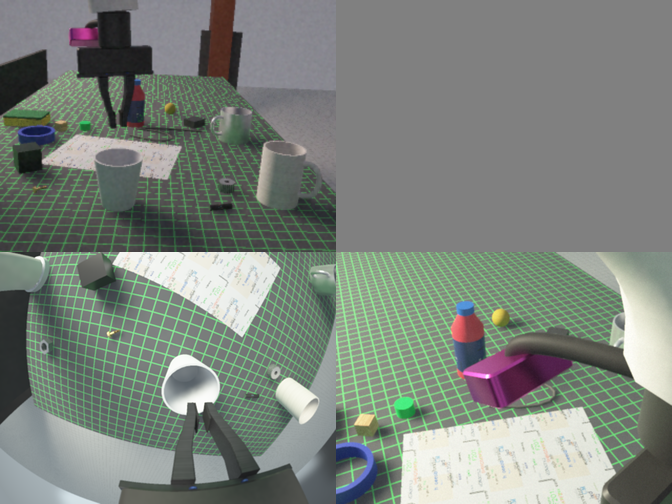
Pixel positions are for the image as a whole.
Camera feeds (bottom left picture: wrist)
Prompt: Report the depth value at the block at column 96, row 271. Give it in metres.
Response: Its depth is about 0.171 metres.

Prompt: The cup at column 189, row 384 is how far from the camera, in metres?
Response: 0.292 metres, roughly.

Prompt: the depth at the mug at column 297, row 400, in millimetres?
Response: Maybe 243 millimetres.

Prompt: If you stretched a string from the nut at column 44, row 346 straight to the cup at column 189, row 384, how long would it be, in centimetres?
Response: I get 35.4 centimetres.

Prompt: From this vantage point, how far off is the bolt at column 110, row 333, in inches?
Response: Close to 10.0 inches.

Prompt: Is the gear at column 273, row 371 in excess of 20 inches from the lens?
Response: no

